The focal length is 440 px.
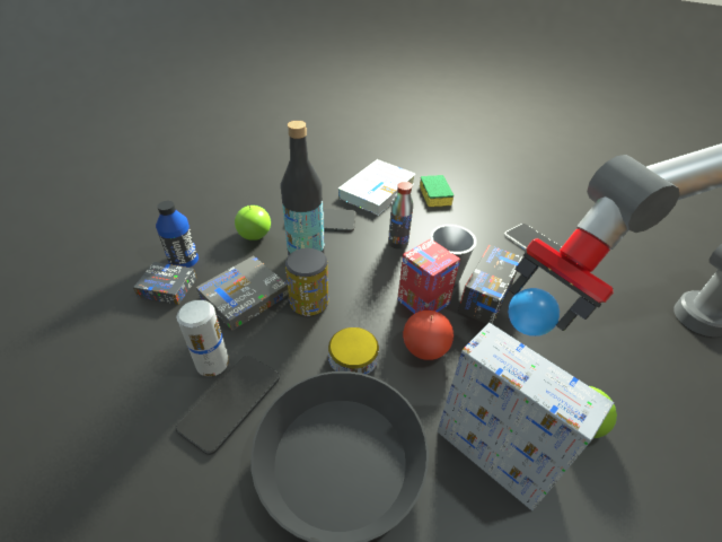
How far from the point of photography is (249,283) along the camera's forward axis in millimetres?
844

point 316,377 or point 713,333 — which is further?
point 713,333

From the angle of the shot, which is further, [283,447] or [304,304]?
[304,304]

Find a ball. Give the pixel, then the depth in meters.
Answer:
[534,312], 0.586 meters

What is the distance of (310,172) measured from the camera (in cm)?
78.4

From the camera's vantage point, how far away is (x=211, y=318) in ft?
2.141

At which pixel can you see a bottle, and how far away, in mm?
(301, 195), 788 mm

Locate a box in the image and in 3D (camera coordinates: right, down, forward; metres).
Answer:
(519, 414), at (0.184, 0.167, 0.514)

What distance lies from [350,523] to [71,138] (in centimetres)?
131.0

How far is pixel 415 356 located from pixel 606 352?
0.345 meters

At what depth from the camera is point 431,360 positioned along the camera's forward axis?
0.764 metres

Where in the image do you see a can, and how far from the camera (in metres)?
(203, 337), 0.658 metres

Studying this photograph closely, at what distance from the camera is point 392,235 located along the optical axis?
37.78 inches

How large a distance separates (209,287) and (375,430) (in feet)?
1.338

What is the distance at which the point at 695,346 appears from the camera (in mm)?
805

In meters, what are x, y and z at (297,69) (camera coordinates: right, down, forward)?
(-0.251, -0.794, 1.749)

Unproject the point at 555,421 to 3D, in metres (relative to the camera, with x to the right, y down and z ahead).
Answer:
(0.209, 0.162, 0.476)

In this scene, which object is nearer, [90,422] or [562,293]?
[90,422]

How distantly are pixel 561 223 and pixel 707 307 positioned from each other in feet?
1.146

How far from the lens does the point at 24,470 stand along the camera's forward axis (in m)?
0.612

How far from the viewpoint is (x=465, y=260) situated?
83.1cm
